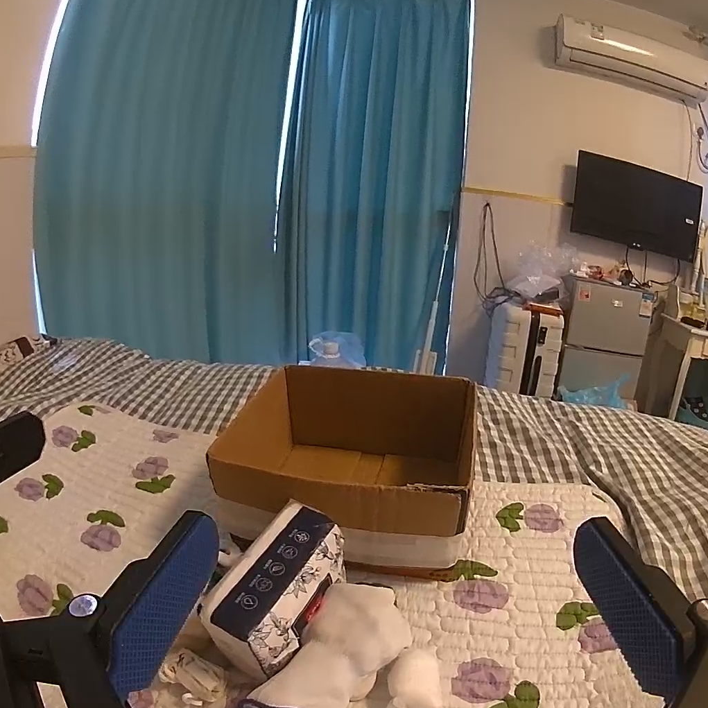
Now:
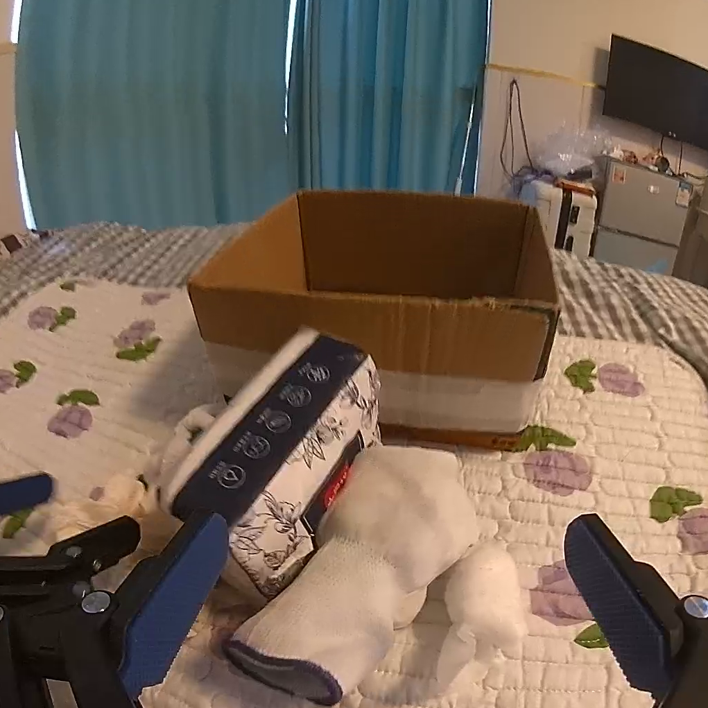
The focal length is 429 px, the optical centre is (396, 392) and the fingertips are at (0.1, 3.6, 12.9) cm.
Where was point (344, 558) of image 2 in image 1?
[318, 652]
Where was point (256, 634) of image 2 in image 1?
[260, 696]
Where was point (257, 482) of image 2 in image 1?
[265, 606]
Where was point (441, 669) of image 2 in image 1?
out of view
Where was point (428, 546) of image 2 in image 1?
[372, 648]
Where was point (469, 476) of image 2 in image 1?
[410, 600]
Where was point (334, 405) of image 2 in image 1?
[312, 558]
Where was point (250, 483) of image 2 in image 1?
[260, 606]
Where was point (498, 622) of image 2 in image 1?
[422, 698]
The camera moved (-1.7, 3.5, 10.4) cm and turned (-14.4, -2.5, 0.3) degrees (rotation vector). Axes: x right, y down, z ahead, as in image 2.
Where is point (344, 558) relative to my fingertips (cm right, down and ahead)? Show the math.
Match in image 1: (318, 652)
Lens distortion: too large to triangulate
Depth by eye ≈ 16.1 cm
Right of the camera ≈ -2.1 cm
Down from the camera ≈ 6.6 cm
Offset = (right, down, depth) − fingertips = (-2.1, 6.6, 16.1) − (0.1, 3.6, 12.9) = (-2.2, 3.0, 3.2) cm
Between the fingers? no
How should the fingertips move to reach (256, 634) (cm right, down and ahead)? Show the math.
Match in image 1: (260, 696)
Lens distortion: too large to triangulate
Depth by eye ≈ 13.0 cm
Right of the camera ≈ -5.1 cm
Down from the camera ≈ 8.7 cm
Offset = (right, down, depth) − fingertips = (-5.1, 8.7, 13.0) − (0.1, 3.6, 12.9) = (-5.2, 5.1, 0.1) cm
Between the fingers? no
